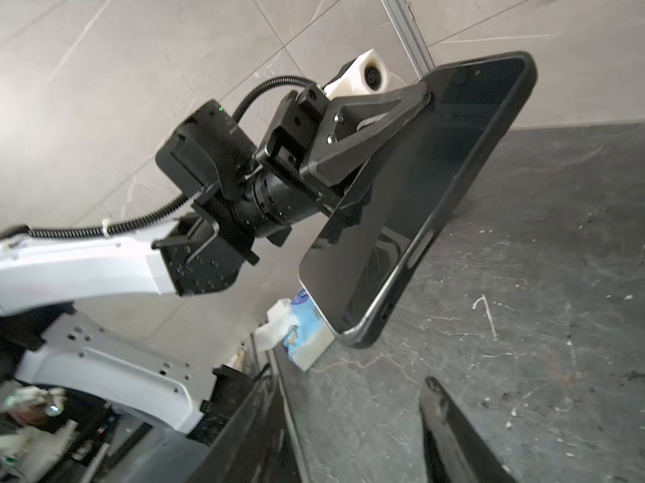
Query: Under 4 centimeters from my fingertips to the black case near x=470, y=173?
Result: no
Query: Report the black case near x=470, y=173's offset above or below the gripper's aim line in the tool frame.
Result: 4.9 centimeters up
